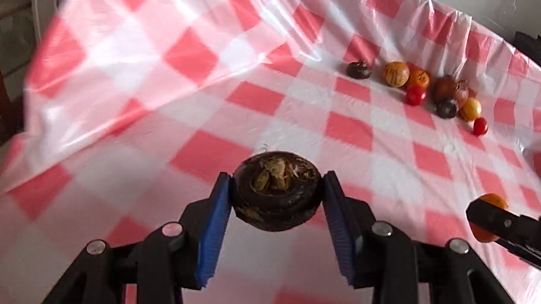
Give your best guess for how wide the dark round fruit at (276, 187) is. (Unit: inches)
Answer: 1.5 in
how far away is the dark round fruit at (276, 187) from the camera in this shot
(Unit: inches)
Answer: 4.2 in
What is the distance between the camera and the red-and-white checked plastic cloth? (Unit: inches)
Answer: 10.9 in
